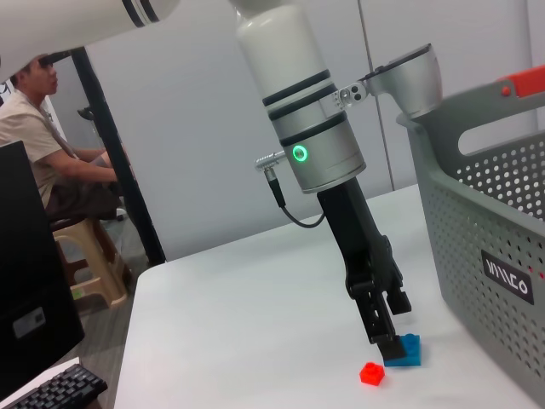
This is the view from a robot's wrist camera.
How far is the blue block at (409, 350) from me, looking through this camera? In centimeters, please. 45cm
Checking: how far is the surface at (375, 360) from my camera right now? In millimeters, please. 466mm
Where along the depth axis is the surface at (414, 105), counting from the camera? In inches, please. 15in
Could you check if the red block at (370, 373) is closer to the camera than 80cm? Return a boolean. True
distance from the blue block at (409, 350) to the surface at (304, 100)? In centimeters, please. 24cm
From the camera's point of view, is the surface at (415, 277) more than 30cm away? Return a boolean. True
